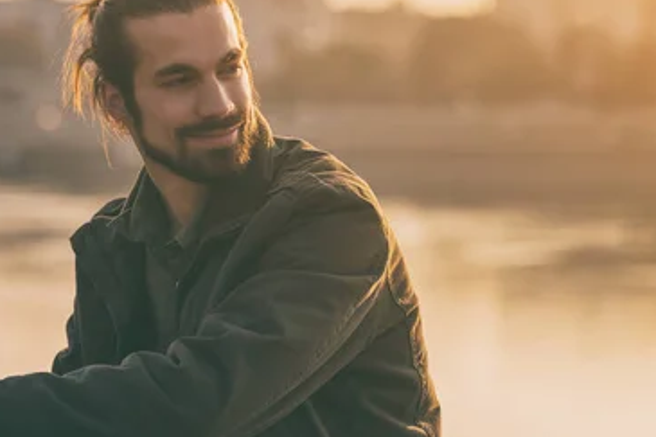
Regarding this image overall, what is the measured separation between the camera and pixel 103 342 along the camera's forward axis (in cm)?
188

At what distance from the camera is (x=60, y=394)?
1.61 metres

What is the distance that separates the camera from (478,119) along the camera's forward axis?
1888 inches

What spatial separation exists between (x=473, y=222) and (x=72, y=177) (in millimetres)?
14372

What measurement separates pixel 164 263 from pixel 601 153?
131ft

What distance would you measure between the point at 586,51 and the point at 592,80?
77.3 inches

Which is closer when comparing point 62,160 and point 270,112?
point 62,160

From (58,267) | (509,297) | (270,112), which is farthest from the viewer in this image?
(270,112)

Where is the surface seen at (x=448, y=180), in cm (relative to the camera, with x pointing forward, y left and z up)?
(3073, -212, 66)

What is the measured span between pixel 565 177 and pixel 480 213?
11867 mm

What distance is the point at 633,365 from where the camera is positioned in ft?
23.3

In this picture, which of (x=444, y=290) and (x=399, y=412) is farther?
(x=444, y=290)

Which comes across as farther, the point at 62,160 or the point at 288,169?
the point at 62,160

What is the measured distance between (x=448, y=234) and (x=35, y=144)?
26.2 metres

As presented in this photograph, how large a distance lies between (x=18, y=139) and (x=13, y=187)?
51.4 ft

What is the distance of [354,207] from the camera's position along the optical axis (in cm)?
170

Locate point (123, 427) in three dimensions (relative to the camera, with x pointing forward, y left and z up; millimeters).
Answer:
(1601, 189, -192)

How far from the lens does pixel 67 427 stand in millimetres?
1595

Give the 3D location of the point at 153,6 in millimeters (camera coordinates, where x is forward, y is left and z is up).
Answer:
(1773, 177, 215)

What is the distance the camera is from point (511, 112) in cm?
5177

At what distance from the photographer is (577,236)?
51.4ft

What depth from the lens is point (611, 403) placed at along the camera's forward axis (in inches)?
240

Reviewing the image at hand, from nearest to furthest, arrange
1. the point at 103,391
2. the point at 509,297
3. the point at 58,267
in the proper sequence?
the point at 103,391, the point at 509,297, the point at 58,267
